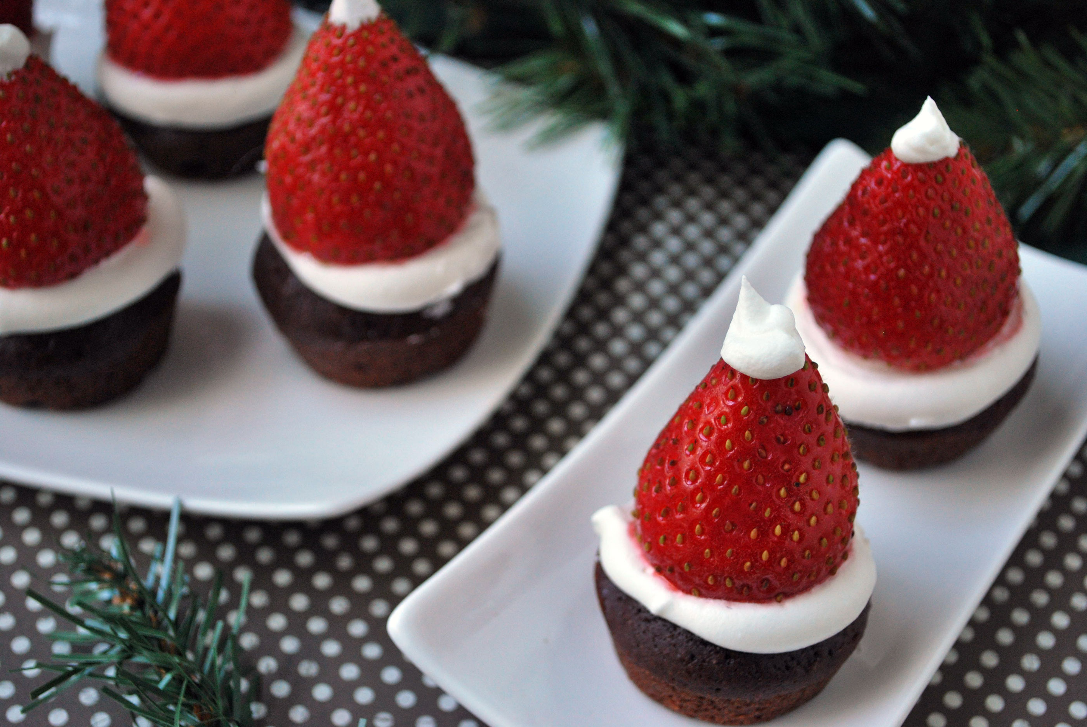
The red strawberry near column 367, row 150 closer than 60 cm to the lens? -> Yes
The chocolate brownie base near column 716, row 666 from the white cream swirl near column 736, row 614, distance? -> 1.0 cm
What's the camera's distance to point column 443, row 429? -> 35.1 cm
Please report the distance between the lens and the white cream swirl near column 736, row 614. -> 28.8 cm
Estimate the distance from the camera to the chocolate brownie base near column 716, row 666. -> 29.0 cm
